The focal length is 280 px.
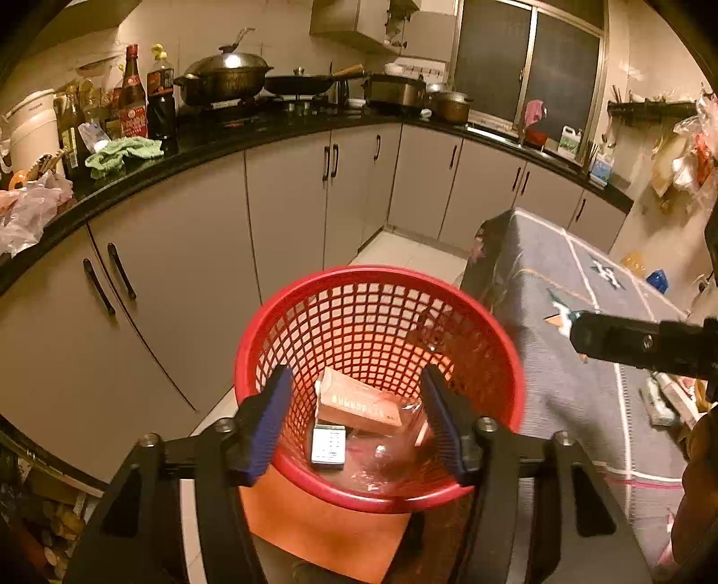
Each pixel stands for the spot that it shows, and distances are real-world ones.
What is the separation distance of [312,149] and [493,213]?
1.101m

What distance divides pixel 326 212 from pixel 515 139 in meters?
1.409

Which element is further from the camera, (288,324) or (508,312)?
(508,312)

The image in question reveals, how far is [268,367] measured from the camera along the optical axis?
20.3cm

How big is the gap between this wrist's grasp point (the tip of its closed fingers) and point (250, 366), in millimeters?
80

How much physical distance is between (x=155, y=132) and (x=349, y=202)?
0.848m

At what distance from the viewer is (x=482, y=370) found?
0.694 feet

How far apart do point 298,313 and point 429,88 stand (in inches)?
73.01

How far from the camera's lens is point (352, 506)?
0.106 metres

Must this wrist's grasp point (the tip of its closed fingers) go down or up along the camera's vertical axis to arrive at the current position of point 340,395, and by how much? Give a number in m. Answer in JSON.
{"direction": "down", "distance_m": 0.067}

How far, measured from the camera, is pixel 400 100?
121.3 centimetres

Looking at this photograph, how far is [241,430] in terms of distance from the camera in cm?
7.2

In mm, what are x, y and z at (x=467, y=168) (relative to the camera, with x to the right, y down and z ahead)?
(608, -708, 1300)

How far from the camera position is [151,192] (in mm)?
368

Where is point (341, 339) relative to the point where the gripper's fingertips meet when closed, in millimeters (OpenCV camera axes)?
(-16, 8, 157)

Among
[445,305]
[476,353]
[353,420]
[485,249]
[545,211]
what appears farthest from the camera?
[545,211]

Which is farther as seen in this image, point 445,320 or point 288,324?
point 445,320

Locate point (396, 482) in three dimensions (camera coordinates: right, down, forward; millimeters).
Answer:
(39, 184, 229)

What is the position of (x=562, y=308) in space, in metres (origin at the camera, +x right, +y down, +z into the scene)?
(0.237, 0.011, 0.252)

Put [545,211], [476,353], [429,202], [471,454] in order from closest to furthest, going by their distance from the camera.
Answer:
[471,454] < [476,353] < [545,211] < [429,202]

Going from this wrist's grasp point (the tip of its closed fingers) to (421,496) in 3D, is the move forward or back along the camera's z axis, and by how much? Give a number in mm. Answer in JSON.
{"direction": "back", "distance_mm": 20}

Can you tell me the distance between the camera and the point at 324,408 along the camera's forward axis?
262 millimetres

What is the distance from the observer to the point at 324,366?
293mm

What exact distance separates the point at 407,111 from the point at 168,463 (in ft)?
5.478

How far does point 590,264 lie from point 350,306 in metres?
0.449

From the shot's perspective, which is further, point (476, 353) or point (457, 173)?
point (457, 173)

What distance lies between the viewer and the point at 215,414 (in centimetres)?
77.8
